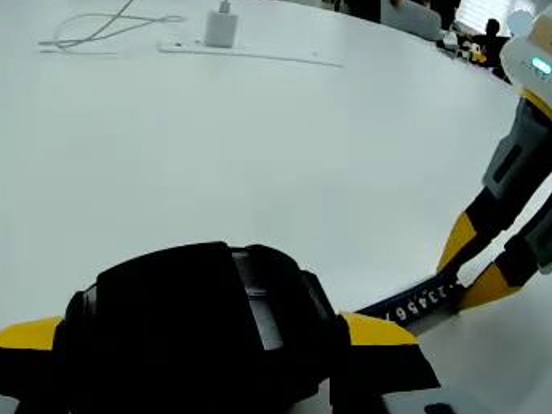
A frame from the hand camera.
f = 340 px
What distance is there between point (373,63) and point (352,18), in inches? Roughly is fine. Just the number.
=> 24
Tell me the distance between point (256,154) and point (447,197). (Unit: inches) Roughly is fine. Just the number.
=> 8
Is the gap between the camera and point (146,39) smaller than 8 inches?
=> No.
